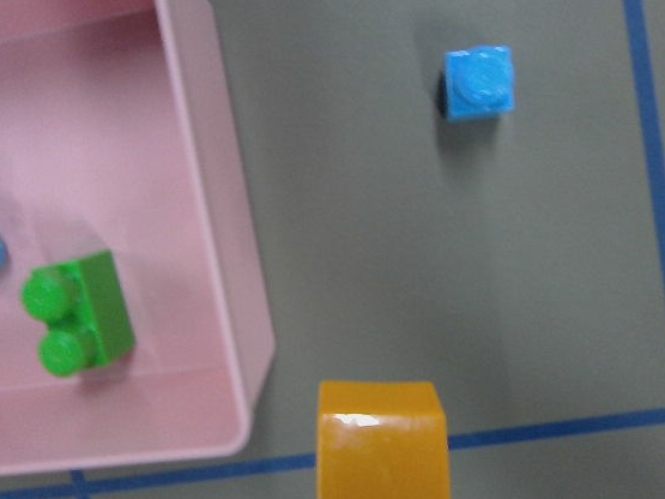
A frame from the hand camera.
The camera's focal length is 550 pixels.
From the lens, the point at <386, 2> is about 32 cm away.
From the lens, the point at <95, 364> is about 32 cm away.
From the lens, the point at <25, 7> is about 30 cm away.
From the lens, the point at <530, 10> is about 31 cm away.
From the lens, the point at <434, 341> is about 34 cm away.
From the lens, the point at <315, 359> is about 35 cm away.
